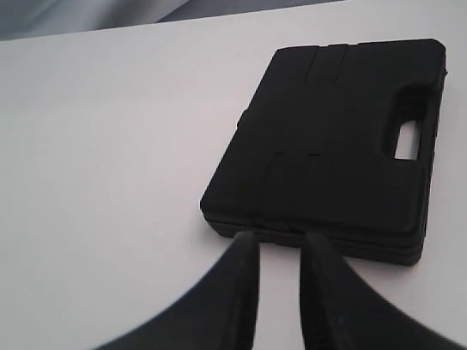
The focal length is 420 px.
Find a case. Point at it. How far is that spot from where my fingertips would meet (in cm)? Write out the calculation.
Where the fingertips would meet: at (279, 284), depth: about 12.0 cm
Case: at (310, 165), depth: about 42.5 cm
Ahead = object depth - fingertip depth = 42.5 - 12.0 = 30.5 cm
Right of the fingertips: about 3.5 cm
Down from the fingertips: about -3.4 cm
Total distance = sqrt(ahead^2 + right^2 + down^2) = sqrt(30.5^2 + 3.5^2 + (-3.4)^2) = 30.9 cm
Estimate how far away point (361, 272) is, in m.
0.395
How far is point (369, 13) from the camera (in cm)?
67.1
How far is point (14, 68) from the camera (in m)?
0.897
